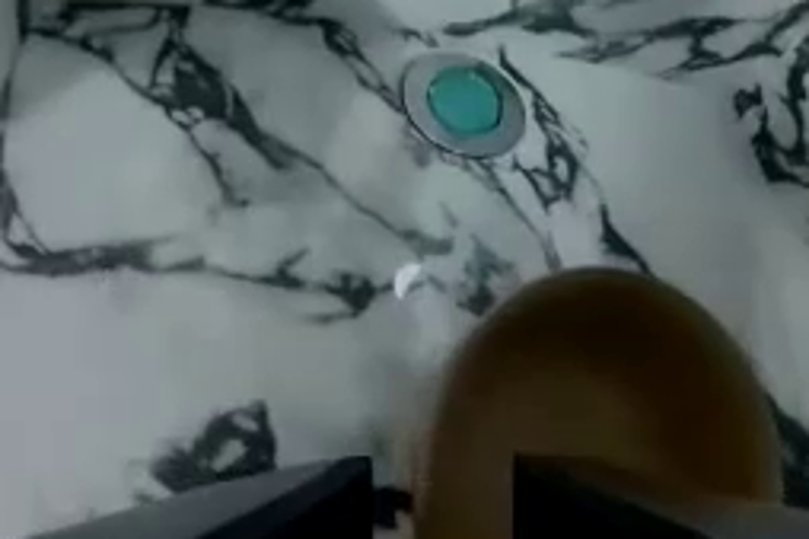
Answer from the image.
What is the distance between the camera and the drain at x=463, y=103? 20.9 cm or so.
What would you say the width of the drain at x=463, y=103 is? I'd say 5.9 cm.
